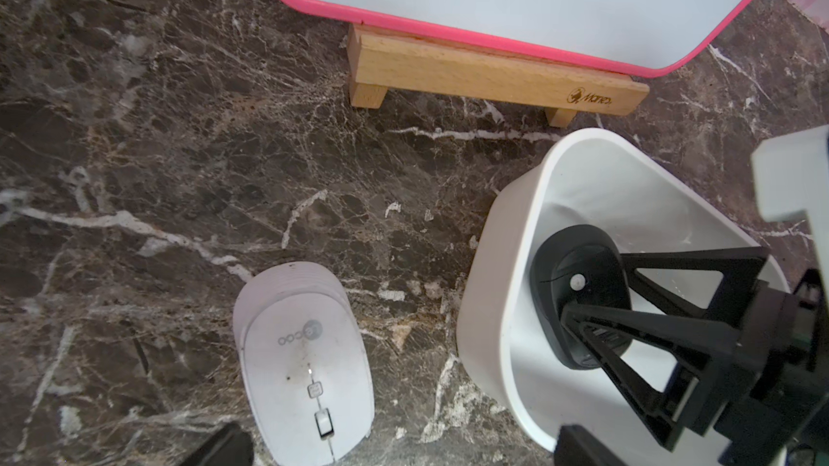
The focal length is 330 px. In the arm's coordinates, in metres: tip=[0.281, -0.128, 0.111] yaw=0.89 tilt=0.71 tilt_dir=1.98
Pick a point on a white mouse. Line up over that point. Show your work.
White mouse: at (305, 370)
Going straight down, the gripper lands at: (350, 387)
Error right in the picture ≈ -0.022 m
Error up in the picture ≈ 0.010 m
Picture right, in the arm's axes = (cos(yaw), sin(yaw)) = (cos(0.89), sin(0.89)) = (0.629, 0.777)
Picture up, in the arm's axes = (-sin(yaw), cos(yaw)) = (-0.777, 0.629)
Move = error right × picture right + error up × picture up = -0.022 × (0.629, 0.777) + 0.010 × (-0.777, 0.629) = (-0.022, -0.011) m
Goal = tip + move = (0.281, -0.128) + (-0.022, -0.011) = (0.259, -0.139) m
Length of the move = √((-0.022)² + (-0.011)²) = 0.025 m
Lined up before moving (within 0.02 m)? 0.025 ≥ 0.02, so no
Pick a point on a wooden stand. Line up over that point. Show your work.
Wooden stand: at (491, 76)
Going straight down, the gripper lands at: (350, 387)
Error right in the picture ≈ 0.063 m
Error up in the picture ≈ 0.149 m
Picture right, in the arm's axes = (cos(yaw), sin(yaw)) = (cos(0.89), sin(0.89)) = (0.629, 0.777)
Picture up, in the arm's axes = (-sin(yaw), cos(yaw)) = (-0.777, 0.629)
Move = error right × picture right + error up × picture up = 0.063 × (0.629, 0.777) + 0.149 × (-0.777, 0.629) = (-0.076, 0.143) m
Goal = tip + move = (0.281, -0.128) + (-0.076, 0.143) = (0.205, 0.015) m
Length of the move = √((-0.076)² + 0.143²) = 0.162 m
Lined up before moving (within 0.02 m)? 0.162 ≥ 0.02, so no
